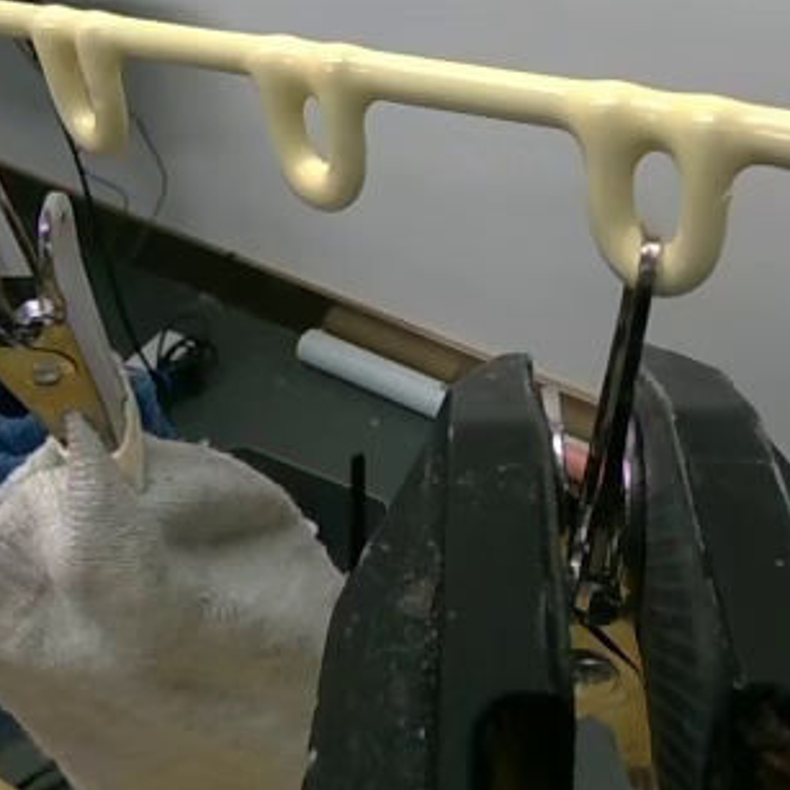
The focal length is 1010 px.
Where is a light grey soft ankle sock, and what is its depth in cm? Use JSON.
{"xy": [145, 624], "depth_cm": 17.4}
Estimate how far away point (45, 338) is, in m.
0.154
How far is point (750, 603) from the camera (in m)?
0.064
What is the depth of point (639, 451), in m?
0.087
